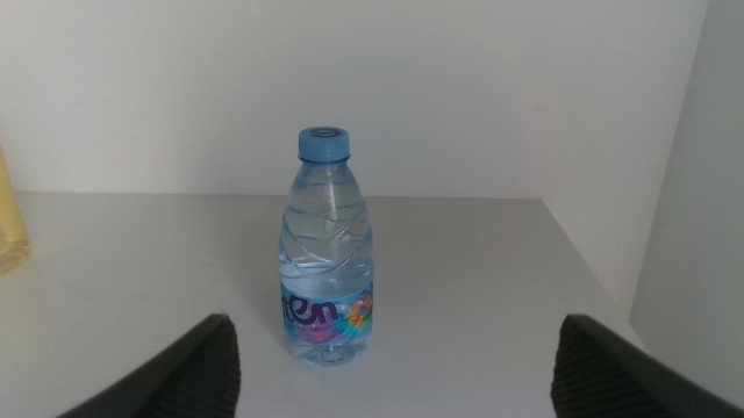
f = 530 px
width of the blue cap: 30 mm
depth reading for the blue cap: 320 mm
